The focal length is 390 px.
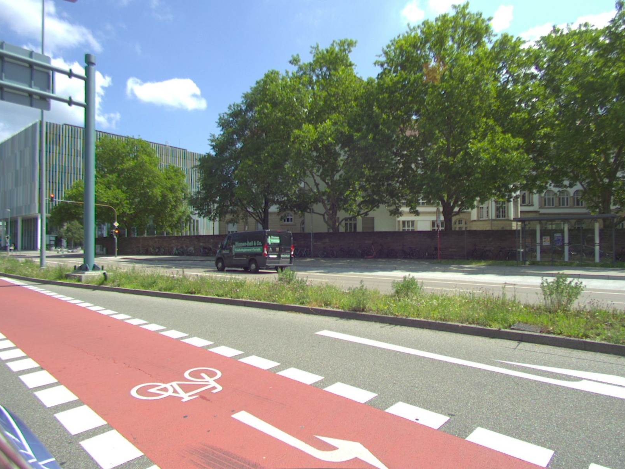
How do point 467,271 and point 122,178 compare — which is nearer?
point 467,271

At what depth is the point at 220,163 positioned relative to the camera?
36143 millimetres

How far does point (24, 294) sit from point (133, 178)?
43.6m

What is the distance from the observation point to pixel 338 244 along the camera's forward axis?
34.1 m

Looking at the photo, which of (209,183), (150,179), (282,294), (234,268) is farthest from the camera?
(150,179)

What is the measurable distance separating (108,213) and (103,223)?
669 centimetres

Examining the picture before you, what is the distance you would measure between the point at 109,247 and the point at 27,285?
44.7 m

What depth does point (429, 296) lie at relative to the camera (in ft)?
26.2

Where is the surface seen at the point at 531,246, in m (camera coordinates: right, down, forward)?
(15.81, 0.82, 27.69)

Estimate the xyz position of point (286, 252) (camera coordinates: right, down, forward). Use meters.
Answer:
(-1.32, 0.88, 19.75)

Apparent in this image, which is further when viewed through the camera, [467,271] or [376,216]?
[376,216]

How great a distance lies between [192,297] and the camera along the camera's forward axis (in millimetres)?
9190

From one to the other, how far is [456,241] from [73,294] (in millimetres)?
25807

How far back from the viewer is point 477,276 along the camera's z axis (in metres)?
17.7

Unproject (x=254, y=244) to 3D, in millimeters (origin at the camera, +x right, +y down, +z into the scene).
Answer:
(-2935, 486, 19978)

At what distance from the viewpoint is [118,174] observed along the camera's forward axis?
51.9 m

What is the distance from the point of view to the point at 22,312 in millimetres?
8154

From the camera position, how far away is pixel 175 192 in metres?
53.4

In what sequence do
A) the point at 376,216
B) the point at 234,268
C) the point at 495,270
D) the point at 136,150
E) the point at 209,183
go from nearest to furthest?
1. the point at 495,270
2. the point at 234,268
3. the point at 209,183
4. the point at 376,216
5. the point at 136,150

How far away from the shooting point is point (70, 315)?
308 inches

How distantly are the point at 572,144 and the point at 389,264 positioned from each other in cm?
1266

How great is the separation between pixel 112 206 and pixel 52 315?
45.2 meters

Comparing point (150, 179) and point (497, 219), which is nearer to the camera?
point (150, 179)
